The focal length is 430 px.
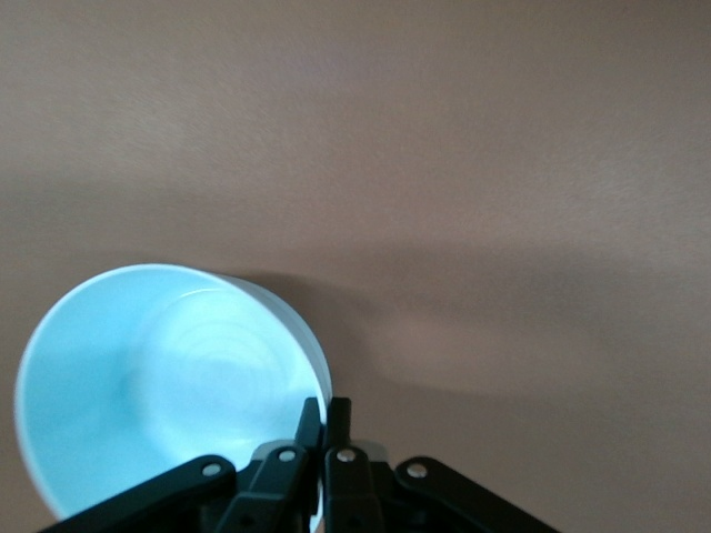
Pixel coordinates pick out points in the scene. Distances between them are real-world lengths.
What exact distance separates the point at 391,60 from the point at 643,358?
16.9cm

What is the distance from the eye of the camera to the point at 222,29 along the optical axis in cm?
17.4

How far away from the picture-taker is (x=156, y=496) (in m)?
0.10

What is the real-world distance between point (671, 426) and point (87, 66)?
29.9 cm

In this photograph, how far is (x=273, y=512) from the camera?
0.09 meters

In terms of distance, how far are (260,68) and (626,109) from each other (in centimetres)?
15.1

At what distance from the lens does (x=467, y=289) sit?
186 millimetres

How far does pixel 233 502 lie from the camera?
3.62 inches

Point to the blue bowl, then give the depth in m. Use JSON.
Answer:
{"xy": [167, 389], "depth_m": 0.189}

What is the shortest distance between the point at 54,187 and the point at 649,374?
0.27 metres

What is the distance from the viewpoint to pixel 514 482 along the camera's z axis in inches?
7.75

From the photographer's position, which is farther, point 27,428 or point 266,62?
point 266,62

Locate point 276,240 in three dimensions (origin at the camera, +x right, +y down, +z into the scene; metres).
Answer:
(-0.035, -0.012, 0.184)

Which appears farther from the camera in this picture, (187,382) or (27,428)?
(187,382)

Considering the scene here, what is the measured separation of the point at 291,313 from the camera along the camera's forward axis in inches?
6.86

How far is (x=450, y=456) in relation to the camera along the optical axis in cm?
19.6

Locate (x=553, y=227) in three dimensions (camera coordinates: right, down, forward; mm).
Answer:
(83, -18, 182)
